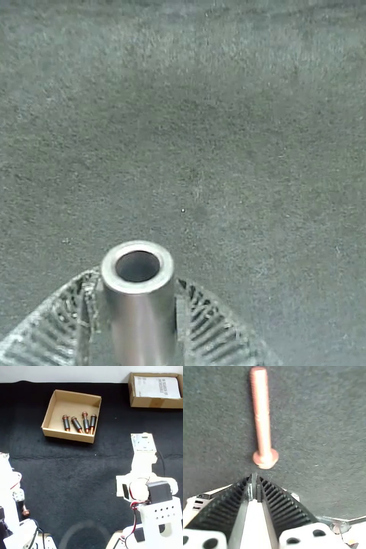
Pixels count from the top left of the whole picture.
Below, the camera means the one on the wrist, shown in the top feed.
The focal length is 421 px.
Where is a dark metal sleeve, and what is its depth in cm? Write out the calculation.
Location: (141, 320)
Edges: (109, 308), (175, 306)
Size in pixels = sqrt((175 - 109)^2 + (308 - 306)^2) = 66 px
True size ≈ 1.9 cm
Distance from the camera = focal length * true size / size in pixels = 421 * 1.9 / 66 = 12.1 cm
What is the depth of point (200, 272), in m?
0.239
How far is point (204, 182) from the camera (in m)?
0.236
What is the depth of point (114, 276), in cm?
11.6
